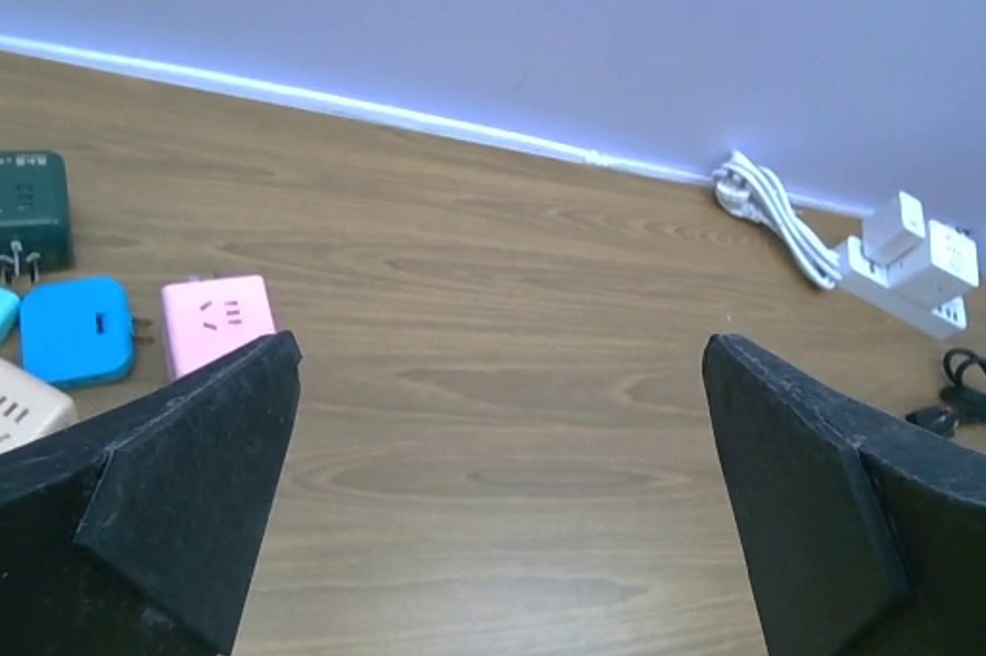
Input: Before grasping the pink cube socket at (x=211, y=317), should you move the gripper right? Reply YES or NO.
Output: NO.
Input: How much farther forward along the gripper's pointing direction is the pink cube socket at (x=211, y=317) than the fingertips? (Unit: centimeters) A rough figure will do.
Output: Around 17cm forward.
